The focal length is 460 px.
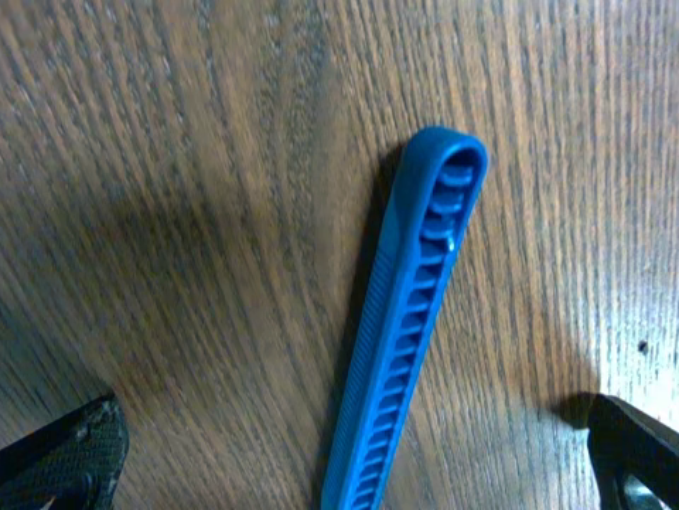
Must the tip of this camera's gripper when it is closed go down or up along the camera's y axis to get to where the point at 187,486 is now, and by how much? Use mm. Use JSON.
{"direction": "down", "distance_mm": 20}

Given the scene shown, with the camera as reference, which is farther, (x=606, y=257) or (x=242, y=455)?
(x=242, y=455)

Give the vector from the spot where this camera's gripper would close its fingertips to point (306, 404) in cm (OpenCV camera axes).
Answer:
(-0.8, -0.3, 0.3)

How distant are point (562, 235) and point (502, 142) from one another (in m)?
0.021

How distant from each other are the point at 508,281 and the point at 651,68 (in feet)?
0.135

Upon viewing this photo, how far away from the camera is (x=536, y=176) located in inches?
3.05

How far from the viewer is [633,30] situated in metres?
0.068

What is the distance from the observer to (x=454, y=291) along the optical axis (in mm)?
86

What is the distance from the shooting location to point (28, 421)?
3.92 inches

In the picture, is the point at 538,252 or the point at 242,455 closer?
the point at 538,252

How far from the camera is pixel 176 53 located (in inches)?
2.75

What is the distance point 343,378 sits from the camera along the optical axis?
95mm

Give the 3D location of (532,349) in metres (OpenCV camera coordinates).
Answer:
(0.039, 0.019, 0.092)

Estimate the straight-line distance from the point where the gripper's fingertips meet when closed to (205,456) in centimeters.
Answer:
3.5

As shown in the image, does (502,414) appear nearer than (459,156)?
No

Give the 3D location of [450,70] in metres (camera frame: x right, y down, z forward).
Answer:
(0.017, -0.029, 0.071)

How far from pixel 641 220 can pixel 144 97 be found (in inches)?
3.43

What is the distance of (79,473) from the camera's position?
8.0 cm

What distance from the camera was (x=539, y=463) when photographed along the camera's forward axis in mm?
105

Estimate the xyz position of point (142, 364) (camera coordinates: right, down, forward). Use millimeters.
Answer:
(-40, 22, 94)

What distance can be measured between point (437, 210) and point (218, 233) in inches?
1.52

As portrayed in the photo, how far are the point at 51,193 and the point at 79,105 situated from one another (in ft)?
0.054

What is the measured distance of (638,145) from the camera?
0.247ft

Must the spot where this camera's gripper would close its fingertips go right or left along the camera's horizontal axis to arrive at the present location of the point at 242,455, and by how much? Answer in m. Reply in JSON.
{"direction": "left", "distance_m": 0.023}
